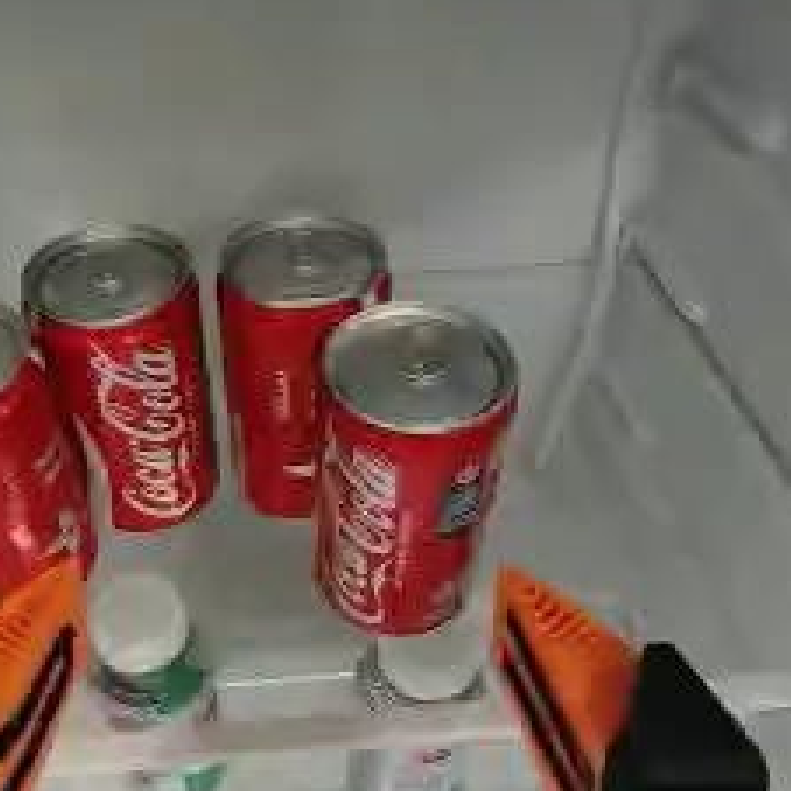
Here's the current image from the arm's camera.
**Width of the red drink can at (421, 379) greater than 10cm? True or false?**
false

